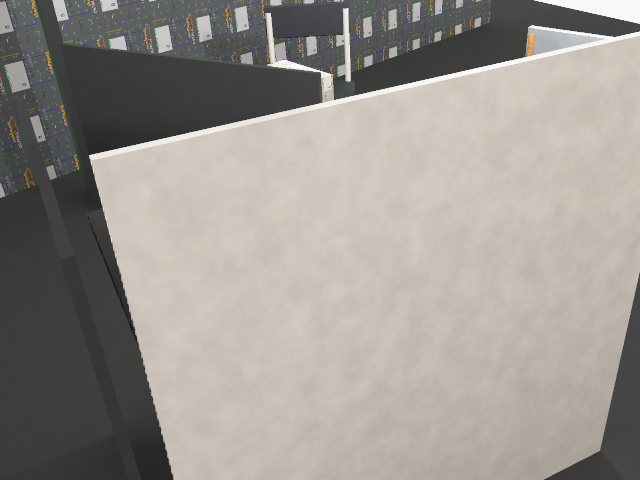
- Using depth, how far is the surface at (37, 436) from the surface at (309, 78) (millimeters)? Reply in plain English.
- It's about 1597 mm.
- What's the camera's distance to the surface at (179, 99) (millimeters)? Reply in plain English.
- Depth: 1168 mm.
- What's the straight distance from the surface at (184, 125) over to the surface at (179, 99) (millimeters)? Reply in plain English.
- Close to 48 mm.
- Next: the surface at (184, 125) or the surface at (309, 78), which is closer to the camera? Reply in plain English.
- I'd say the surface at (309, 78).
- Work out how far the surface at (160, 119) is from the surface at (157, 69). Report lengths in millimeters. Reply in plain English.
- I get 96 mm.
- Compute the depth of the surface at (160, 119) in camera coordinates. Report lengths in millimeters. Reply in plain English.
- It's roughly 1217 mm from the lens.
